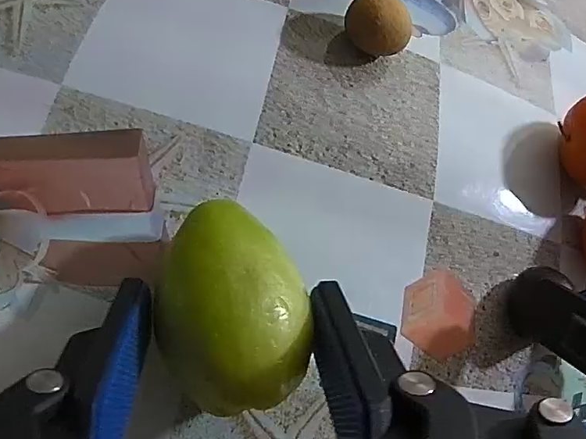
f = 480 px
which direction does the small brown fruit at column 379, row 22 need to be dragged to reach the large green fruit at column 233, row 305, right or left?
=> Left.
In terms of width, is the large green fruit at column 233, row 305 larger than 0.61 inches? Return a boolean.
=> True
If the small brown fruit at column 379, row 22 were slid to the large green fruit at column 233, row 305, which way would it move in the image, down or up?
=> Down.
